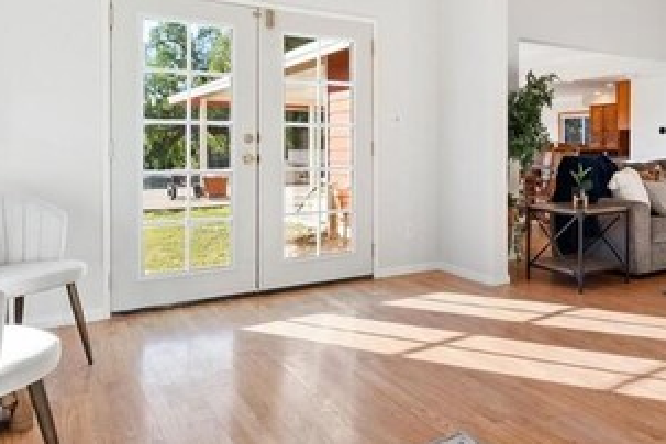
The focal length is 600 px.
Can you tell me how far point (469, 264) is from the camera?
15.5 feet

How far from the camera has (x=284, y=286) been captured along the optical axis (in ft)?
15.3

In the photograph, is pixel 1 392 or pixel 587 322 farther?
pixel 587 322

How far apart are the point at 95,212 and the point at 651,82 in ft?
23.9

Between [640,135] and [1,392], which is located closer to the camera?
[1,392]

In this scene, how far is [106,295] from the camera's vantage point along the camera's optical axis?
4.15 meters

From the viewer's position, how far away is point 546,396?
2563 mm

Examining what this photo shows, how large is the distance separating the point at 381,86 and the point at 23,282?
276cm

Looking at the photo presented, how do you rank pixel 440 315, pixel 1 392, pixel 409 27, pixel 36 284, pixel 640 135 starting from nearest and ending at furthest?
pixel 1 392, pixel 36 284, pixel 440 315, pixel 409 27, pixel 640 135

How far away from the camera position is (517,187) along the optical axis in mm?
5118

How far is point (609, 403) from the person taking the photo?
2.44 m

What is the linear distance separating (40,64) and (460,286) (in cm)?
309

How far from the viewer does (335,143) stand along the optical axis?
4.69 m

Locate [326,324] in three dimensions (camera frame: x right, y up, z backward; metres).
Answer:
(0.00, -0.60, -3.80)

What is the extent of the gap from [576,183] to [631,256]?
707 millimetres

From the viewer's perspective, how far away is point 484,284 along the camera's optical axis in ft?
14.8

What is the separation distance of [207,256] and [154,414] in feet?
5.84

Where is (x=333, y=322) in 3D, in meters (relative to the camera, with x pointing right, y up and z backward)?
(0.04, -0.59, -3.84)

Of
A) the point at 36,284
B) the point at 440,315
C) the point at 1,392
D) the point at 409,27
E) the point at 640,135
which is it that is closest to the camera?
the point at 1,392

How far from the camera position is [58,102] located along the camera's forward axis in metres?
3.88

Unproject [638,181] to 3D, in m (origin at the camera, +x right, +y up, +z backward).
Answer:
(2.42, 0.31, -4.40)

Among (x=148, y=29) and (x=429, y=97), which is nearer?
(x=148, y=29)

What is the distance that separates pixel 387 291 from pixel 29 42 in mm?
2758
